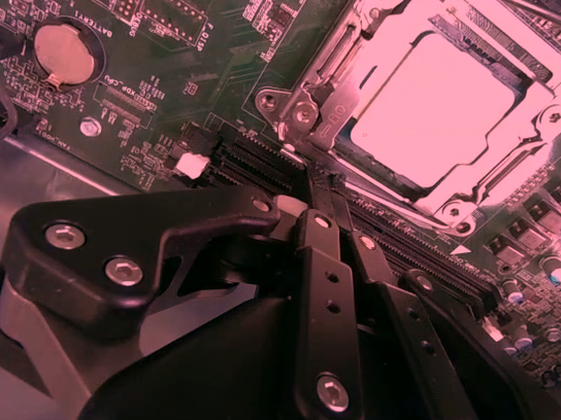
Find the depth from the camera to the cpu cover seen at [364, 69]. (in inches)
5.1 inches.

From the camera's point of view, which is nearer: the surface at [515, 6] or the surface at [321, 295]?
The surface at [321, 295].

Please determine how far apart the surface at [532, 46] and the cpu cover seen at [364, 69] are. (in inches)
2.1 inches.

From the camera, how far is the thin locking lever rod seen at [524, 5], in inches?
4.7 inches.

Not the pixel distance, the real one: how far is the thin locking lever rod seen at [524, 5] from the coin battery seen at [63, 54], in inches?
5.8 inches.

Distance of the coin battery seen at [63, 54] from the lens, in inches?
5.4 inches.

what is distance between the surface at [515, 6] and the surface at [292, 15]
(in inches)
2.7 inches.

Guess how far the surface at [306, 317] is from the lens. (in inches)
3.0 inches.

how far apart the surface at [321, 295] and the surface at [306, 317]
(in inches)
0.4 inches.

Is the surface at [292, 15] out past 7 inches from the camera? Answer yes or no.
No.

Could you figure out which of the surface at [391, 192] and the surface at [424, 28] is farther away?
The surface at [391, 192].

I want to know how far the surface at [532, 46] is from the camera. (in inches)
5.0 inches.

